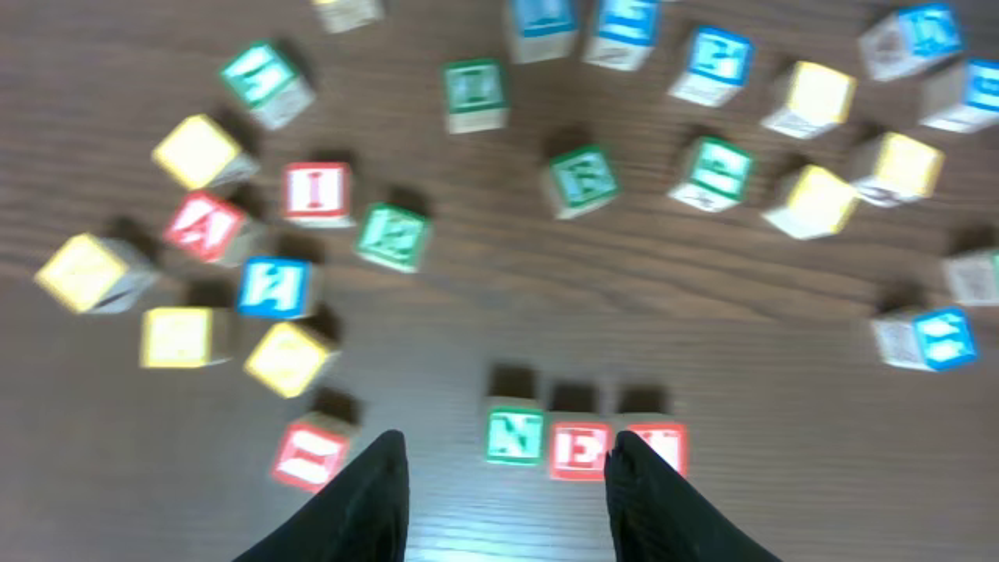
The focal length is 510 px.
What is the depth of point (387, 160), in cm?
30.1
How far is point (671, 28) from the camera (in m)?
0.319
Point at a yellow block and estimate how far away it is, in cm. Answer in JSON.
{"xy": [85, 267], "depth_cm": 25.6}
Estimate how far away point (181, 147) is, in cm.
26.4
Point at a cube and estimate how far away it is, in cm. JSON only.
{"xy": [199, 155], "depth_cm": 26.5}
